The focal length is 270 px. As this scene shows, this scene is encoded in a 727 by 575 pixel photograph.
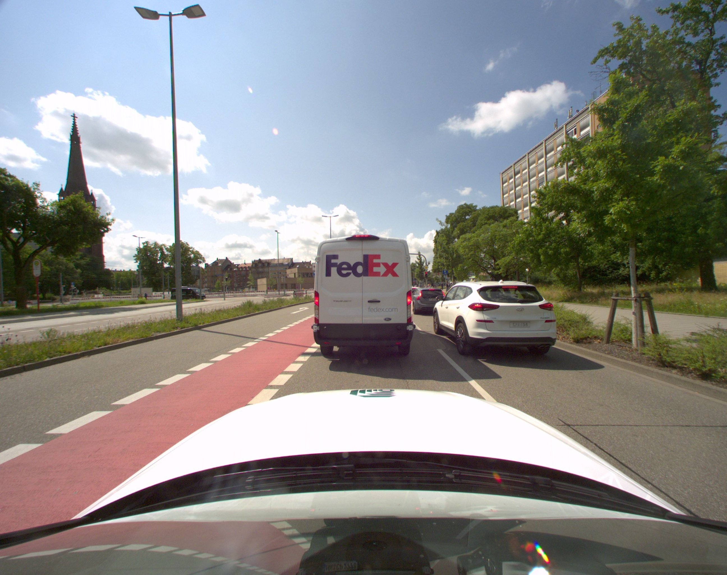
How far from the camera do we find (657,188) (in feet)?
16.0

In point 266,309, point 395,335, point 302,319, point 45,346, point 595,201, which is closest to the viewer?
point 395,335

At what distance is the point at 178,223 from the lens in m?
10.9

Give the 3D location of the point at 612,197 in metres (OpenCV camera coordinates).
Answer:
(5.27, -1.89, 5.88)

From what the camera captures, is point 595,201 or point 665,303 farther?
point 665,303

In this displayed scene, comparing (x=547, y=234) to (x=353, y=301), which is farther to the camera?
(x=547, y=234)

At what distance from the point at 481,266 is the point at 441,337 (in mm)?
26521

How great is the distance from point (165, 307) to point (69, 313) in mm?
6238

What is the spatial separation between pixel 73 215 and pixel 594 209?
113 ft

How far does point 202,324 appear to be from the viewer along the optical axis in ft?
34.8

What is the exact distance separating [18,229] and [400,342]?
3396 centimetres

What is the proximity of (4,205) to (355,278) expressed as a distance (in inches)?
1254

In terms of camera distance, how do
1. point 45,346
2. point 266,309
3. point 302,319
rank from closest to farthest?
point 45,346, point 302,319, point 266,309

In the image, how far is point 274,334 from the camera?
875 cm

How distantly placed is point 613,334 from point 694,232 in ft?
36.7

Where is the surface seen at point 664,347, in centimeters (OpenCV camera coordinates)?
(508, 104, 467)

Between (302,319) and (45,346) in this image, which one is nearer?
(45,346)

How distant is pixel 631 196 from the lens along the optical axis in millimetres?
5800

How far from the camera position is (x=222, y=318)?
473 inches

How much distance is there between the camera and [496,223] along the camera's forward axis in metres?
31.6

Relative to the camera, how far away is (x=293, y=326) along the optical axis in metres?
10.5

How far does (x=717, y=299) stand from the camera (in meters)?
9.52

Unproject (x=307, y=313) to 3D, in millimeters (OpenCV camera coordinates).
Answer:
(-3500, 1569, 15532)
